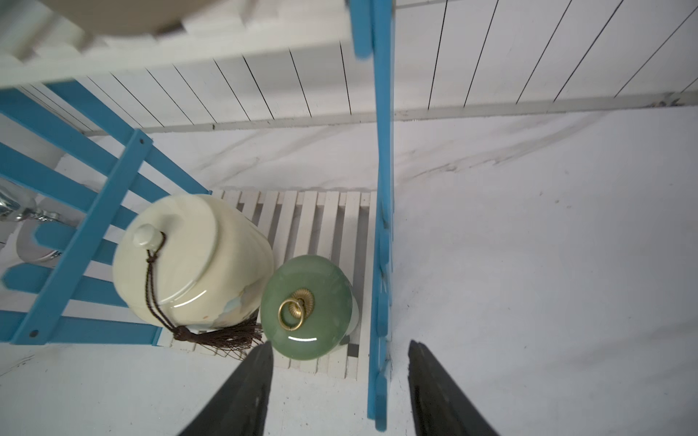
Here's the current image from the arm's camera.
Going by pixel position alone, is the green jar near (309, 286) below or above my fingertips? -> Above.
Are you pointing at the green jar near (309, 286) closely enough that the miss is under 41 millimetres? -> No.
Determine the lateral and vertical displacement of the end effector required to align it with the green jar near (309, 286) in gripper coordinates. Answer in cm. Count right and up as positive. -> (-2.7, -4.6)
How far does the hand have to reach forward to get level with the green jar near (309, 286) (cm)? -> 9.1
